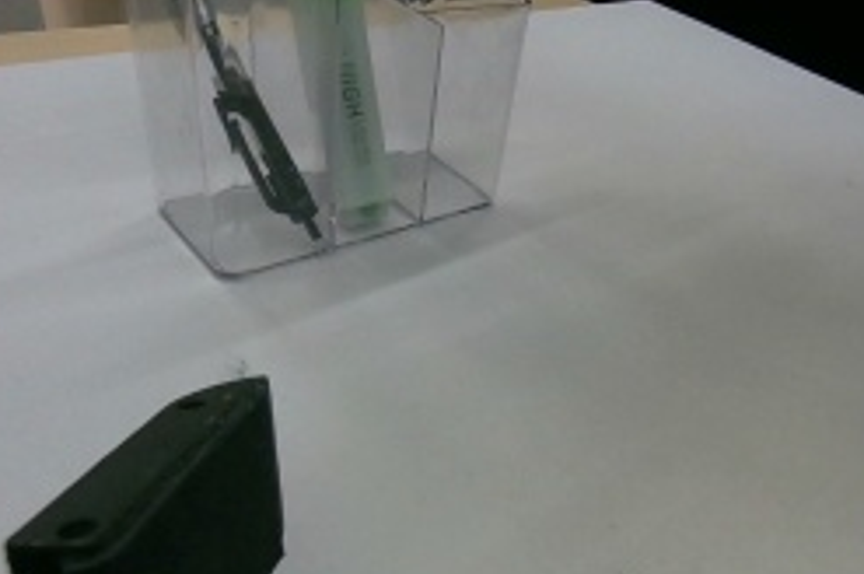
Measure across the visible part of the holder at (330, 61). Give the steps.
Physical span: about 13.1 cm
Opposite edges: (145, 108), (508, 108)
Apparent span = 508 - 145 = 363 px
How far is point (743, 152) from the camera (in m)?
0.438
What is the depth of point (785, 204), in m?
0.393
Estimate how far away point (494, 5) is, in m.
0.265
